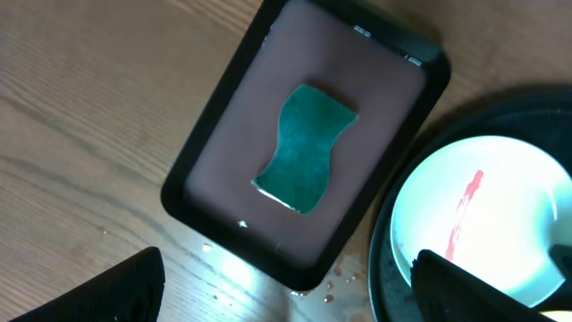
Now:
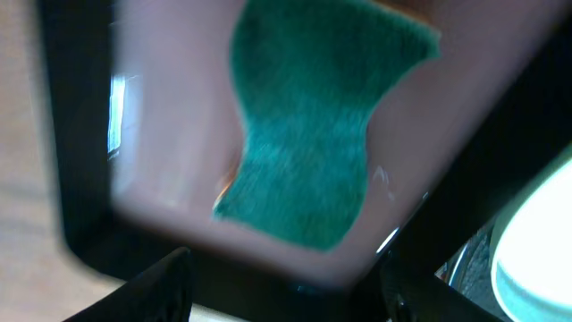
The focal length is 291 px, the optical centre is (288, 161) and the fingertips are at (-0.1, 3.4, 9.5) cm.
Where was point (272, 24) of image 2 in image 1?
[301, 101]
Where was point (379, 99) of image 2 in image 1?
[336, 136]
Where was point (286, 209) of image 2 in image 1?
[289, 182]
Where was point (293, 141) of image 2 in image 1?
[299, 147]
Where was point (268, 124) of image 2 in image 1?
[289, 140]
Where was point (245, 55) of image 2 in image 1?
[288, 109]
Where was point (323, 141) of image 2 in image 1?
[311, 150]
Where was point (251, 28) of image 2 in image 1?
[293, 100]
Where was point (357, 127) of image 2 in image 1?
[326, 148]
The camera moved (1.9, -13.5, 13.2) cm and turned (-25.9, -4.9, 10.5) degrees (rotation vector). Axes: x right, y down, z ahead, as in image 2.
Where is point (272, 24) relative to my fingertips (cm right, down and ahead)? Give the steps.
Match in image 1: (301, 101)
Lens distortion: small
Corrected for the turn = (301, 101) rotated by (25.9, 4.9, -10.5) degrees = (304, -68)
Shift in y = -68 - 24 = -92 px
Pixels from centre = -68 - 161 = -229 px
Depth = (focal length * move down - pixels from centre * move ahead) / shift = (291 * (-13.5) - (-229) * 13.2) / (-92) = (-3928.5 - (-3022.8)) / (-92) = -905.7 / (-92) = 9.8 cm
Right of the camera = (x - centre x) * depth / focal length = (272 - 288) * 9.8 / 291 = -0.5 cm
Down from the camera = (y - centre y) * depth / focal length = (24 - 161) * 9.8 / 291 = -4.6 cm
From the fingertips = (right, down, depth) - fingertips = (-0.5, -4.6, 9.8) - (-0.1, 3.4, 9.5) = (-0.4, -8.0, 0.3) cm
Would the fingertips close on that exact spot? no
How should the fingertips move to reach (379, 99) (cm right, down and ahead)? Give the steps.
Match in image 1: (336, 136)
Lens distortion: small
Corrected for the turn = (336, 136) rotated by (25.9, 4.9, -10.5) degrees = (353, -27)
Shift in y = -27 - 99 = -126 px
Pixels from centre = -27 - 161 = -188 px
Depth = (focal length * move down - pixels from centre * move ahead) / shift = (291 * (-13.5) - (-188) * 13.2) / (-126) = (-3928.5 - (-2481.6)) / (-126) = -1446.9 / (-126) = 11.5 cm
Right of the camera = (x - centre x) * depth / focal length = (379 - 288) * 11.5 / 291 = 3.6 cm
Down from the camera = (y - centre y) * depth / focal length = (99 - 161) * 11.5 / 291 = -2.5 cm
From the fingertips = (right, down, depth) - fingertips = (3.6, -2.5, 11.5) - (-0.1, 3.4, 9.5) = (3.7, -5.9, 2.0) cm
Would the fingertips close on that exact spot? no
